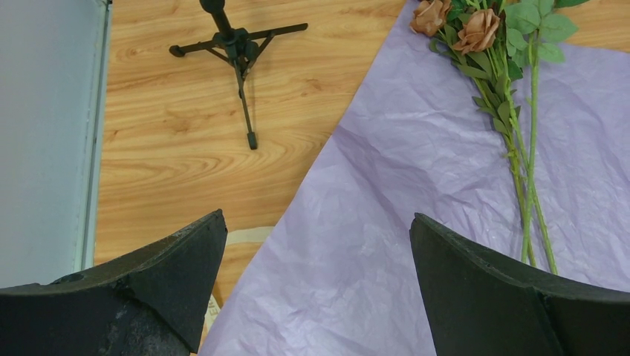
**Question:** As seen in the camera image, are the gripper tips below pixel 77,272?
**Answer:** No.

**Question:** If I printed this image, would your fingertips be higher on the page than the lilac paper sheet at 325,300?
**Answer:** Yes.

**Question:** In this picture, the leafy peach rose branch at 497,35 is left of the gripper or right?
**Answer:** Confirmed: right.

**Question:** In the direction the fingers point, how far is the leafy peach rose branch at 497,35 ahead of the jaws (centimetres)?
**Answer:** 28.0 centimetres ahead.

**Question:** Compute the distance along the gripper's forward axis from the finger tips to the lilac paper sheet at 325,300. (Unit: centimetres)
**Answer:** About 2.1 centimetres along the axis.

